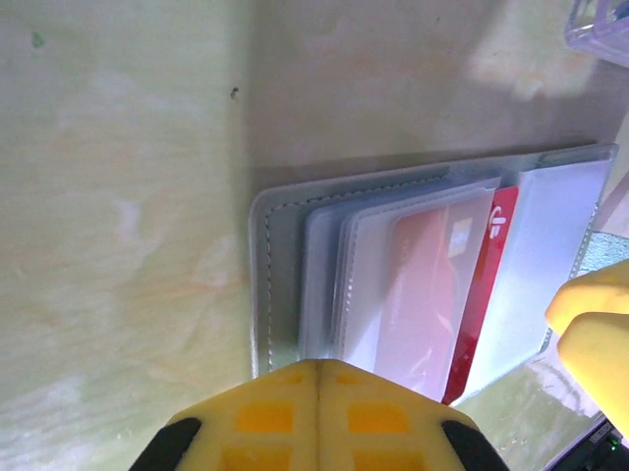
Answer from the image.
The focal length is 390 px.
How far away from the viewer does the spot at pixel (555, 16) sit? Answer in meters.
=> The depth is 0.109 m.
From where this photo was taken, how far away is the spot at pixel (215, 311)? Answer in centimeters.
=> It's roughly 8.4 cm from the lens.
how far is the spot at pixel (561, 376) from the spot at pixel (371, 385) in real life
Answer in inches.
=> Straight line: 9.6 in.
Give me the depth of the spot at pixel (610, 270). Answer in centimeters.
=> Somewhere near 11.8 cm.
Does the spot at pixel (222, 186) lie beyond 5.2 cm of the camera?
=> Yes
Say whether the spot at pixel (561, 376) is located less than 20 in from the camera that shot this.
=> Yes
